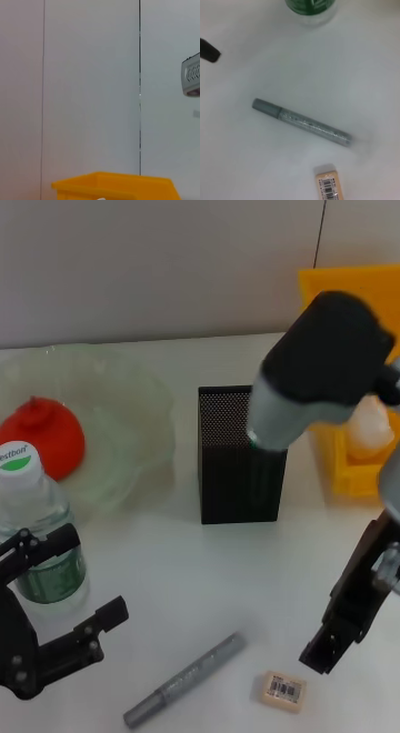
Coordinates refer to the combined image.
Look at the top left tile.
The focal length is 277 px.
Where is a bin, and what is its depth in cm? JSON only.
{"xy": [116, 191], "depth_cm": 44.5}
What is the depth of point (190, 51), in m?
0.852
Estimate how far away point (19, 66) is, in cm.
53.8
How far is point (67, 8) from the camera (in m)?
0.659
